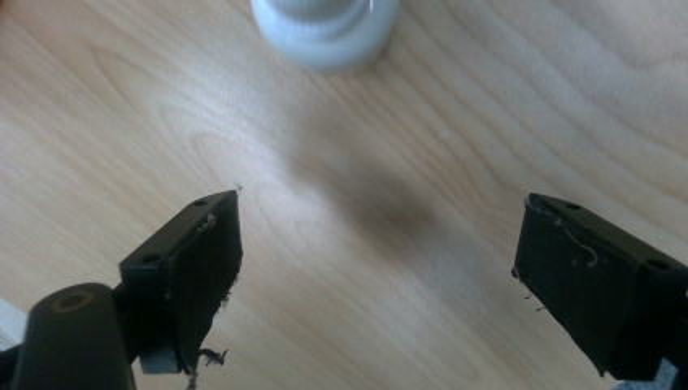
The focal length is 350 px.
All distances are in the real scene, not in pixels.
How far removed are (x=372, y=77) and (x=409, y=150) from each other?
29 millimetres

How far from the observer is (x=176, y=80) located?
0.417ft

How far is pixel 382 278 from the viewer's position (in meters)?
0.146

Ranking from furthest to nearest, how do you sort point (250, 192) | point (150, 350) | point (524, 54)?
point (250, 192)
point (524, 54)
point (150, 350)

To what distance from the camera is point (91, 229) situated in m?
0.149

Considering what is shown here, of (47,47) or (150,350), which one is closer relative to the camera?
(150,350)

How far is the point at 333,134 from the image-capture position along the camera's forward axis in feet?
0.423

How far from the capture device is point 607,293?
0.067 meters

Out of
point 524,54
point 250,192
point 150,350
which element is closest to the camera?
point 150,350

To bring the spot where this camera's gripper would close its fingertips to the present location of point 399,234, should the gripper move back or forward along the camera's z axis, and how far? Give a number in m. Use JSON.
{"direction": "forward", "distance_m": 0.027}

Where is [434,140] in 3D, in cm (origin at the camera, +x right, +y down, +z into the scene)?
(3.3, -1.9, 12.7)

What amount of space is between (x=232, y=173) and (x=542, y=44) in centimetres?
11.7

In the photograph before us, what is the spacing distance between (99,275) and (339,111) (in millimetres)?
129

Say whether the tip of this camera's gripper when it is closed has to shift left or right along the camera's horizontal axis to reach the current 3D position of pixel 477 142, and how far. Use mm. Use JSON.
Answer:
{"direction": "right", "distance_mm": 39}

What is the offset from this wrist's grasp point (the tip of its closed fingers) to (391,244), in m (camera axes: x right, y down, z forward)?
(0.010, 0.013, 0.029)

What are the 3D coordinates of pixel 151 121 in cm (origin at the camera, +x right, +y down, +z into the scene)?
(-7.2, -2.8, 13.2)

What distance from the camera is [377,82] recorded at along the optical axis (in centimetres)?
12.2

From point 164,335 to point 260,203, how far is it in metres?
0.078

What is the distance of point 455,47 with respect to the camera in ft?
0.383

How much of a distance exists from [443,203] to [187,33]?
0.363ft

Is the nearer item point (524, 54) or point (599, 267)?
point (599, 267)

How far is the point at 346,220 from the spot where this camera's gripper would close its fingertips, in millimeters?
28

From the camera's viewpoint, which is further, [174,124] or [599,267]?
[174,124]

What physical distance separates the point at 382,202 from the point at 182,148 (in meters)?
0.079

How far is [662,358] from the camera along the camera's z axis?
2.50 inches

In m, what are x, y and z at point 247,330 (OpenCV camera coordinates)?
(-0.043, 0.061, 0.159)

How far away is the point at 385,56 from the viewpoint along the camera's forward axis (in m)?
0.119
